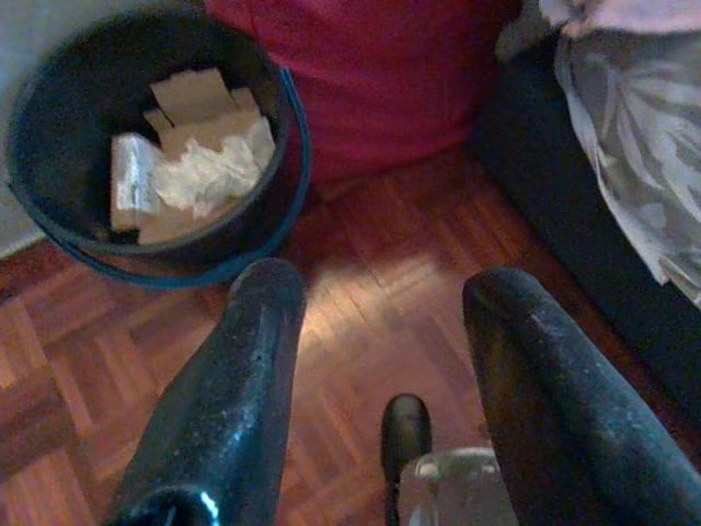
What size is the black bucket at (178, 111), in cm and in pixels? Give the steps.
Real span: about 31.2 cm
Opposite edges: (106, 273), (218, 23)
Span in the image = sqrt((218 - 106)^2 + (273 - 23)^2) = 274 px
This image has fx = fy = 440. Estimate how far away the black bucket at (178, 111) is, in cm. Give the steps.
Depth = focal length * real span / span in the image = 440 * 31.2 / 274 = 50.1 cm
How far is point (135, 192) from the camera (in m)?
0.60
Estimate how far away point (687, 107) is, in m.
0.39
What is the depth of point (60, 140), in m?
0.53
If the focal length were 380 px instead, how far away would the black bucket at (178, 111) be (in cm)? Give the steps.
Depth = focal length * real span / span in the image = 380 * 31.2 / 274 = 43.3 cm
